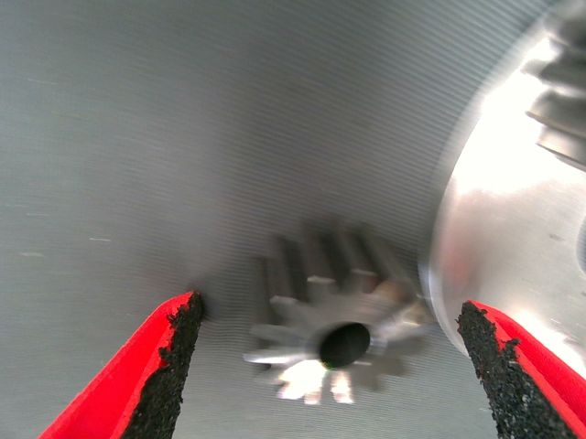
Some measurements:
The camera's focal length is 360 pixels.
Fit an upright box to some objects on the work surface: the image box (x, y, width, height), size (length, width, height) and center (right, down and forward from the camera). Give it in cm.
1. small metal gear: [244, 225, 189, 179]; [3.8, 3.8, 2.5]; [0.9, 2.2, 9.0] cm

